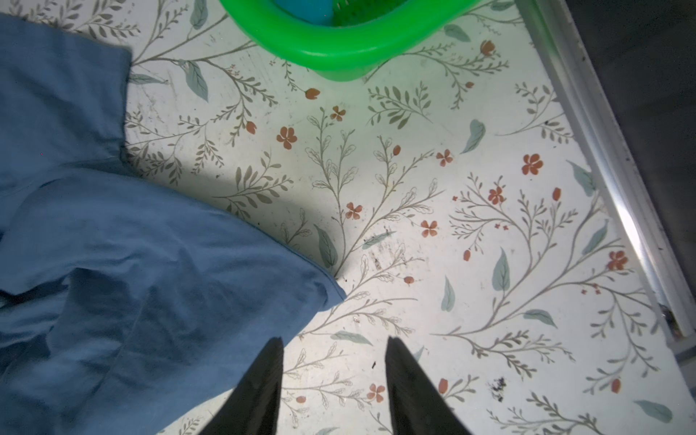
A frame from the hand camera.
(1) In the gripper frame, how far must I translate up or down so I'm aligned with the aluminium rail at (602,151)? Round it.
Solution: Shift 4 centimetres up.
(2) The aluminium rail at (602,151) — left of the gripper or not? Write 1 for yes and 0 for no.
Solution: 0
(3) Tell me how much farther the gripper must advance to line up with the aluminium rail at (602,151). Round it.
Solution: About 13 centimetres, forward only.
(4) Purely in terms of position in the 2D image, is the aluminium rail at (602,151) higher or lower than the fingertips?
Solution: The aluminium rail at (602,151) is higher in the 2D image.
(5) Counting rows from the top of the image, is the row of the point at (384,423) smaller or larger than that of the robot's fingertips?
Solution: The row number is larger for the point at (384,423).
